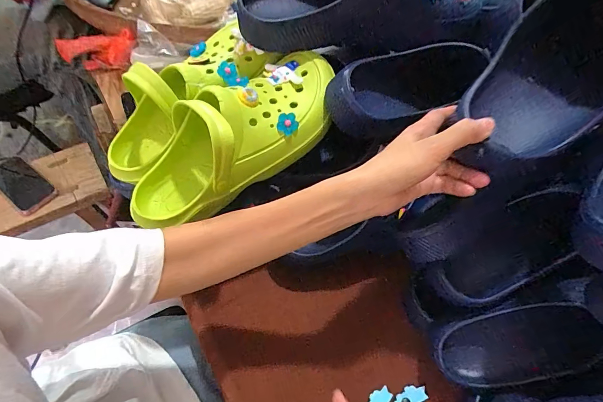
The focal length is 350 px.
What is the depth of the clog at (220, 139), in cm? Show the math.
Endpoints: (130, 202), (332, 69)
Physical size ~ 27.4 cm
Size in the image = sqrt((332 - 130)**2 + (202 - 69)**2) = 242 px
Distance from the camera = focal length * physical size / size in the image = 350 * 27.4 / 242 = 39.6 cm
